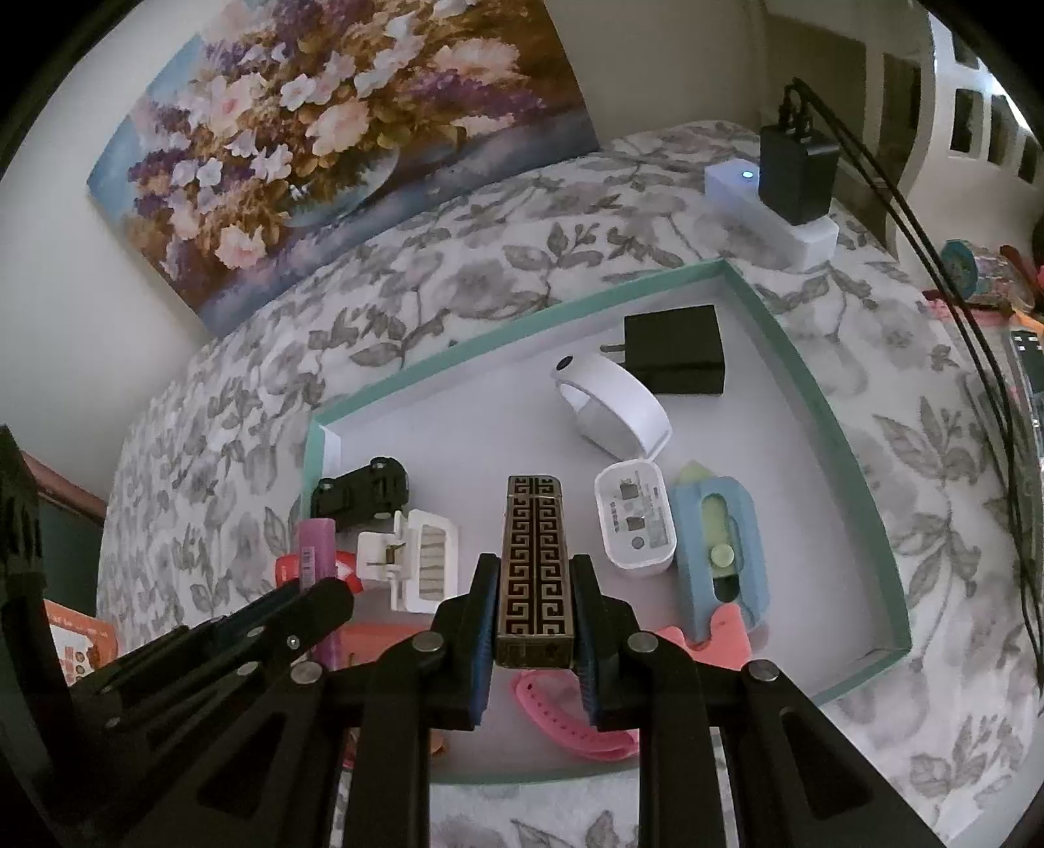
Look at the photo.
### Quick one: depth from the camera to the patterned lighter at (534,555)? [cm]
About 11.8 centimeters

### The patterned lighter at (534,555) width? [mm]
About 19 millimeters

